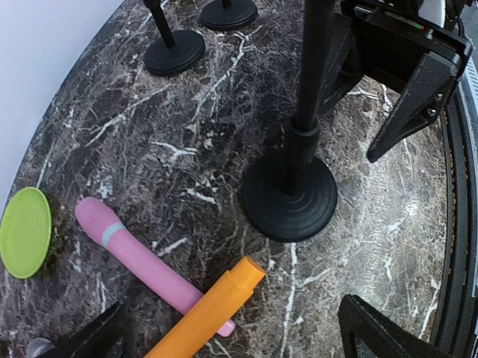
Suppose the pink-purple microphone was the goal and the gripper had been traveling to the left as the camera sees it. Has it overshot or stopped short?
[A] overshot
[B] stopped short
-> B
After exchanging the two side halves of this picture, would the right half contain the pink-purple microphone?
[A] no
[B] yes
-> B
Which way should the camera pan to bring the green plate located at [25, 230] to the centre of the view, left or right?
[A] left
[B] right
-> A
